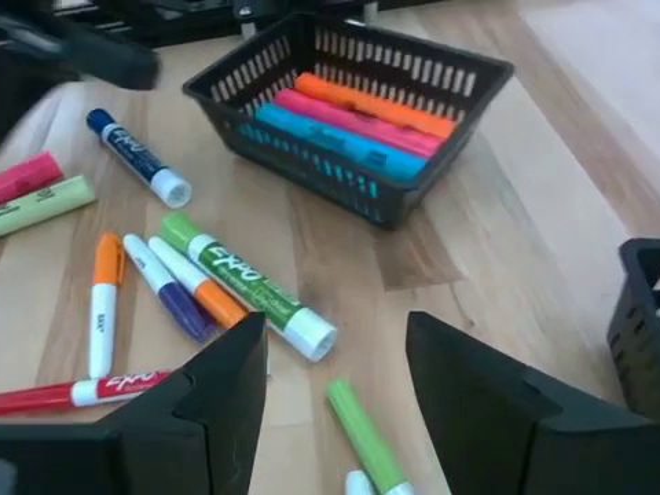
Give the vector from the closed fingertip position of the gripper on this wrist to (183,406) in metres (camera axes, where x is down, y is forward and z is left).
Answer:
(0.003, -0.048, 0.022)

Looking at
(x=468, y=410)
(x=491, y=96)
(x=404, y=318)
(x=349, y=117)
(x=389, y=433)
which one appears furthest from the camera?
(x=349, y=117)

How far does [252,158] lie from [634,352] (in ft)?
0.71

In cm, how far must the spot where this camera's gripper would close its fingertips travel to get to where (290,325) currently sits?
9.5

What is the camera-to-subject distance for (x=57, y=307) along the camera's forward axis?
0.23 meters

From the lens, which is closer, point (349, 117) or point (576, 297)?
point (576, 297)

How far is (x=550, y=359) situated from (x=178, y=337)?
17.3 centimetres

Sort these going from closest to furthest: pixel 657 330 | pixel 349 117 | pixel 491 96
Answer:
pixel 657 330 < pixel 491 96 < pixel 349 117

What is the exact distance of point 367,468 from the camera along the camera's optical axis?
0.17 meters

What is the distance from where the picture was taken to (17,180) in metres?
0.27

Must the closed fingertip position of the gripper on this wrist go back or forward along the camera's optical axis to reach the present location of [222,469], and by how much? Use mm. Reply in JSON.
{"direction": "back", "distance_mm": 44}

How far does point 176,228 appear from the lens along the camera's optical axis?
0.24 meters

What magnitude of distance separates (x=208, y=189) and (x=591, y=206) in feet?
0.73

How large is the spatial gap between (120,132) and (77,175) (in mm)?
43

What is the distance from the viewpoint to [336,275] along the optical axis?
0.23 metres

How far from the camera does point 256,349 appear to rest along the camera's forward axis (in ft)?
0.28

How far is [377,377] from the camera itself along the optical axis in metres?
0.20

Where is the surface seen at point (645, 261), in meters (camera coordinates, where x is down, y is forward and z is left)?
(0.005, 0.175, -0.117)

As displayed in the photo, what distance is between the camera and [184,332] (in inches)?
8.58

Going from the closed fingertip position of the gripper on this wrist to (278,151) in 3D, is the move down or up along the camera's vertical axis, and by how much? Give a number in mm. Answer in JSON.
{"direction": "up", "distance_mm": 74}

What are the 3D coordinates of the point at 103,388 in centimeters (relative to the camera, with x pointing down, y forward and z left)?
(6.4, 19.3, 10.2)

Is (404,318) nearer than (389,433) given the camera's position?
No

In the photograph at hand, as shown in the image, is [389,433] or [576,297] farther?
[576,297]

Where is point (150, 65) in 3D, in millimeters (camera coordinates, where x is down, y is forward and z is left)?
(-92, 217, 90)

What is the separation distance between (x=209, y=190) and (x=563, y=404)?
0.809 feet

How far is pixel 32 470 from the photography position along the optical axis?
0.113 ft

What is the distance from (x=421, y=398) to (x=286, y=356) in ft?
0.39
